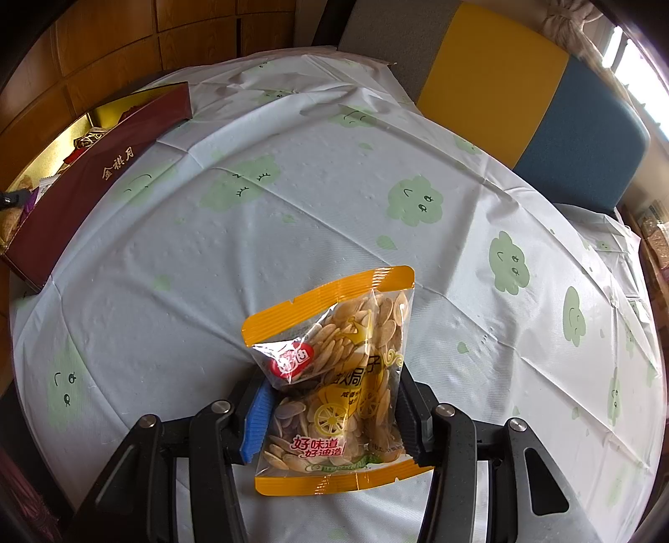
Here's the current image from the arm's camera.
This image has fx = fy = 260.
how far away is the spot at pixel (x=255, y=253) from the camera in this shot
No need to be exact.
14 cm

depth of the spot at pixel (x=421, y=107)
No need to be exact.
64 cm

Straight-line distance, the spot at pixel (x=205, y=348) to the spot at pixel (x=421, y=107)? No need to be exact.
89 cm

Guess how far the spot at pixel (x=196, y=370) is from the lens. No need to be exact.
11 cm

Is the spot at pixel (x=477, y=322) less than 30 cm away from where the picture was taken? Answer yes or no.
yes

Does the spot at pixel (x=259, y=159) sit beyond the 10 cm mark from the camera? Answer yes or no.
yes

How far do you reckon the spot at pixel (x=255, y=253) is from the spot at pixel (x=477, y=322)? No need to be exact.
14 cm

